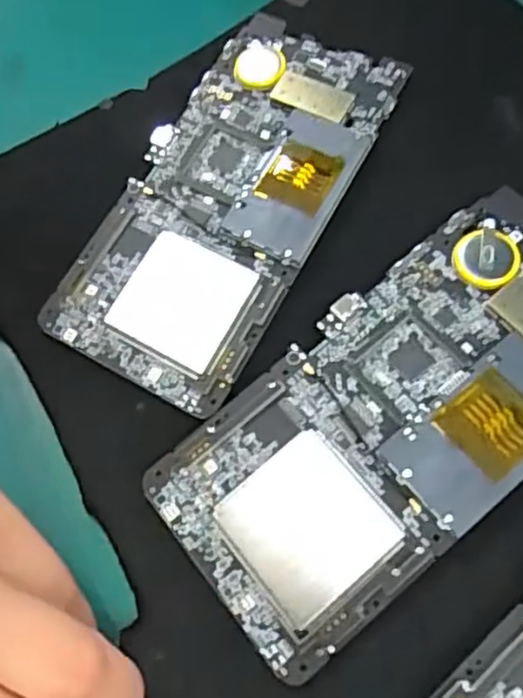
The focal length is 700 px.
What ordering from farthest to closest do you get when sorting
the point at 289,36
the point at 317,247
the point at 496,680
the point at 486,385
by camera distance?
1. the point at 289,36
2. the point at 317,247
3. the point at 486,385
4. the point at 496,680

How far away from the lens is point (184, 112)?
0.851ft

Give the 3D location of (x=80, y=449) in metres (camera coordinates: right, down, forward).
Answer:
(-0.060, 0.033, 0.229)

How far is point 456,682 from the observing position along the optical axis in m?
0.195

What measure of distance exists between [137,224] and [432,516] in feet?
0.453

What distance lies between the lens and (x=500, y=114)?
0.821ft

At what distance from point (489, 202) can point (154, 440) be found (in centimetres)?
13.6

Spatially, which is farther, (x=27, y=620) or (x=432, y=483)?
(x=432, y=483)

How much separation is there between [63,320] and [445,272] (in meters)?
0.130

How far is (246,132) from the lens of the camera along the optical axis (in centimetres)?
25.8

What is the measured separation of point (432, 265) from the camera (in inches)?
9.13

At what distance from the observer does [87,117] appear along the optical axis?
0.278 metres

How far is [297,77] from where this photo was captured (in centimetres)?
26.2

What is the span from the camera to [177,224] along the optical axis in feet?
0.813

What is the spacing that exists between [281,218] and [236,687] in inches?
5.69

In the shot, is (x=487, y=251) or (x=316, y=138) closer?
(x=487, y=251)

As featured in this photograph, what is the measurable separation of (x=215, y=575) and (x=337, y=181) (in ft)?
0.443

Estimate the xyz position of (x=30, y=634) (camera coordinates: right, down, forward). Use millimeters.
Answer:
(-51, 63, 157)

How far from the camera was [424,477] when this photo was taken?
0.682 ft

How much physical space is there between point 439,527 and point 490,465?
0.075 feet

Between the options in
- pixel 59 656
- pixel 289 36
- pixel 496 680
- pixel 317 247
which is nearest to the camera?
pixel 59 656

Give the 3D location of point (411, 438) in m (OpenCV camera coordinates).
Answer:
(0.044, 0.026, 0.213)

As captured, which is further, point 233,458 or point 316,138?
point 316,138
